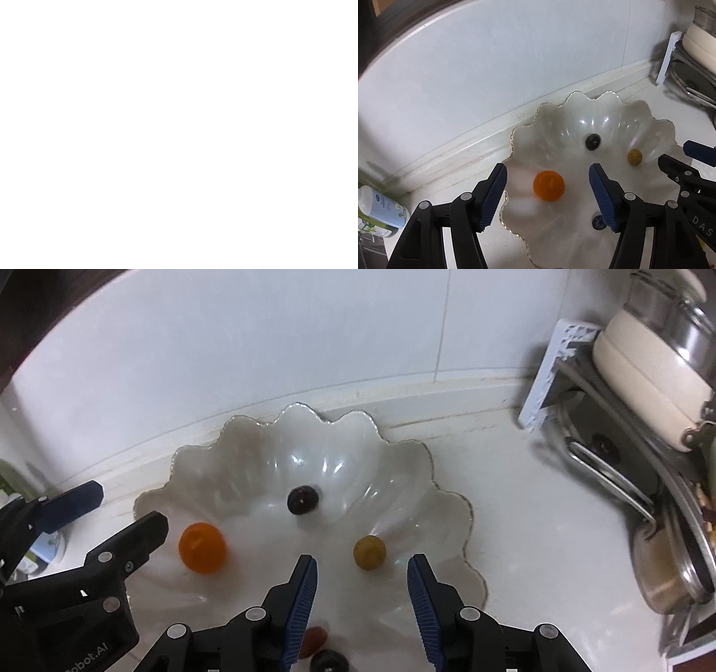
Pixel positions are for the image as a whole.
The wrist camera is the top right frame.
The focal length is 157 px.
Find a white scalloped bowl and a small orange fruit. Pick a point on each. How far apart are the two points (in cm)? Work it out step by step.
White scalloped bowl: at (601, 110), depth ≈ 26.5 cm
Small orange fruit: at (549, 185), depth ≈ 19.9 cm
Offset in the image plane ≈ 14.0 cm
Depth offset = 26.5 - 19.9 = 6.6 cm
Straight-line distance = √(offset in the image plane² + depth offset²) = √(14.0² + 6.6²) = 15.5 cm
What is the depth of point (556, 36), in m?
0.21
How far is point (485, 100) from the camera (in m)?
0.23
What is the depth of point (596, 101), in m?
0.27
